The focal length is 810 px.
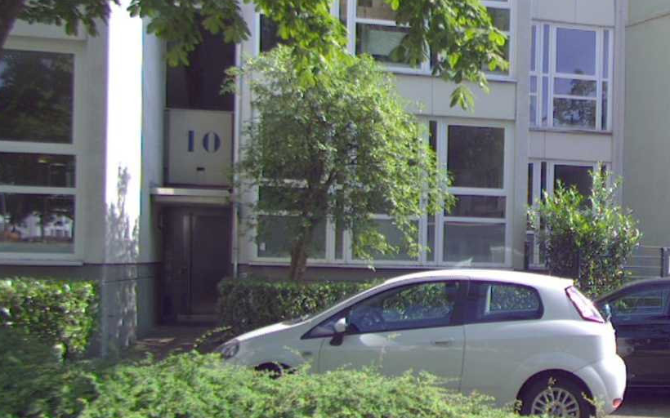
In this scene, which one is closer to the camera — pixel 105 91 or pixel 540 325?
pixel 540 325

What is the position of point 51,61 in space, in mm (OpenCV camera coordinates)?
(-4244, -2148, 13698)

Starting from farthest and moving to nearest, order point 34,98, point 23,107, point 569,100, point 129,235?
point 569,100, point 23,107, point 34,98, point 129,235

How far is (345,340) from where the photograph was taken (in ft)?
23.7

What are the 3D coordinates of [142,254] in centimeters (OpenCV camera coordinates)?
(-320, 76, 1471)

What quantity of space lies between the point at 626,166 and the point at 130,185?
45.3ft

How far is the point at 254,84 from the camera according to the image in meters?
13.0

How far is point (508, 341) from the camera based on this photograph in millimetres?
6832

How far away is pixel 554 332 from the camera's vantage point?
6749 millimetres

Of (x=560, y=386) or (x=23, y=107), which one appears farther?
(x=23, y=107)

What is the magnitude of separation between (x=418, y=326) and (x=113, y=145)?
22.5 feet

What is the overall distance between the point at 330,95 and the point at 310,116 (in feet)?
6.27

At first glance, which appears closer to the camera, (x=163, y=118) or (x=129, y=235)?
(x=129, y=235)

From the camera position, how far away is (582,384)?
21.8ft

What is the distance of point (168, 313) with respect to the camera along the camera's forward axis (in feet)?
54.6

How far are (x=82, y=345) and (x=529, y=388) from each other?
6645mm

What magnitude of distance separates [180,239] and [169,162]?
1445mm

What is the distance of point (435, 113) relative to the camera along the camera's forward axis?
1629 centimetres

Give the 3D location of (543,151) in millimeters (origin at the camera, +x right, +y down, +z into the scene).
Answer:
(5701, -1548, 21761)

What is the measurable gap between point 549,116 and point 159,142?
10.7 m

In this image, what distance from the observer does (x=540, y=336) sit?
22.3 feet

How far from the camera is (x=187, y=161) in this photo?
16.7m

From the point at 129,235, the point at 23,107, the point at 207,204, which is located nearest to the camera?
the point at 129,235
